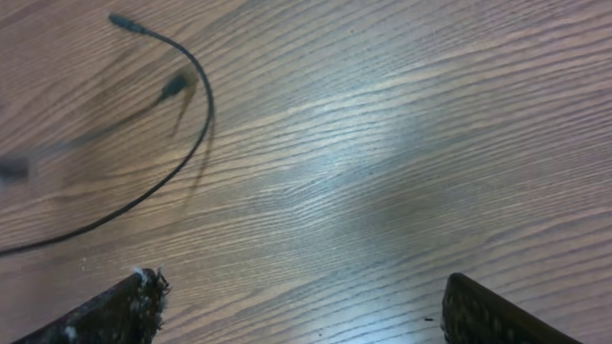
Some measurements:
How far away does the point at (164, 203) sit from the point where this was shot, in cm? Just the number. 35.0
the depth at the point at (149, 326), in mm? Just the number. 84
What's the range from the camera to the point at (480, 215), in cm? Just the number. 28.9
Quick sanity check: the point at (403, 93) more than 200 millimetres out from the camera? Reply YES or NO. YES
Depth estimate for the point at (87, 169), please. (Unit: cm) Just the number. 36.7
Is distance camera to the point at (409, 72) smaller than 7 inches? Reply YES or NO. NO
